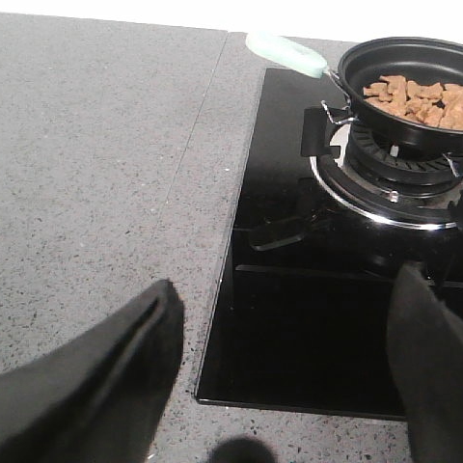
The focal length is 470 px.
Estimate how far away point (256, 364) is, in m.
0.295
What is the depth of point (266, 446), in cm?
26.3
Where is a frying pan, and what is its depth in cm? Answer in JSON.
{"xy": [427, 62], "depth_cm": 45.8}
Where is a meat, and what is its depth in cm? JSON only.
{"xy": [449, 105], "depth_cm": 39.4}
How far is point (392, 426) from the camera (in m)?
0.273
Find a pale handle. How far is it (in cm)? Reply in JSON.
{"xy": [288, 53], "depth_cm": 35.6}
